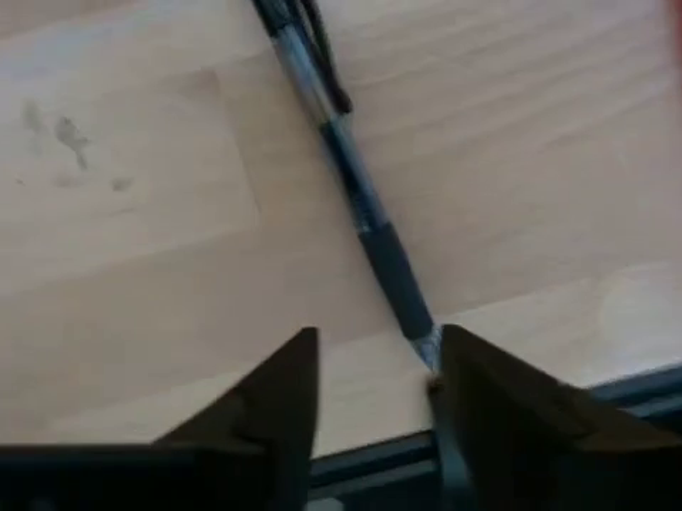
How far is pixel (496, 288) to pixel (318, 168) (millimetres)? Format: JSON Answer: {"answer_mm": 70}
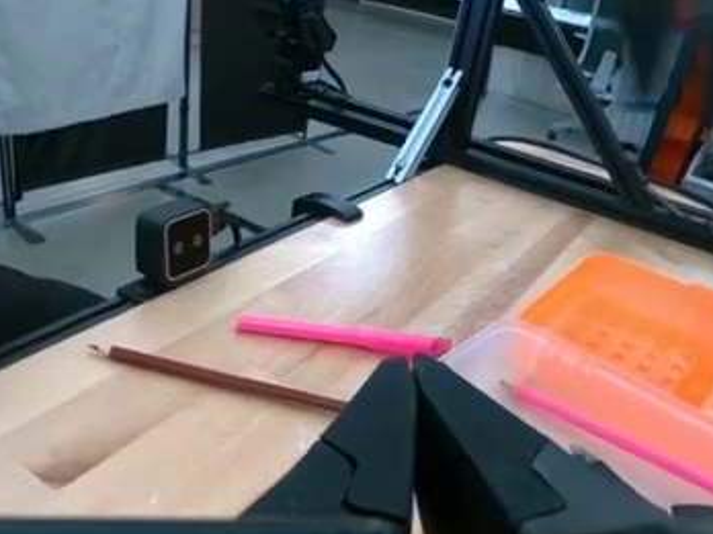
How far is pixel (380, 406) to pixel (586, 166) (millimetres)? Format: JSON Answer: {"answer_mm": 758}
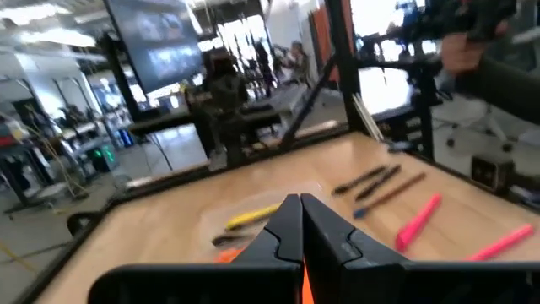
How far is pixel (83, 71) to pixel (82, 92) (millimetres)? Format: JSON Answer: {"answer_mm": 336}
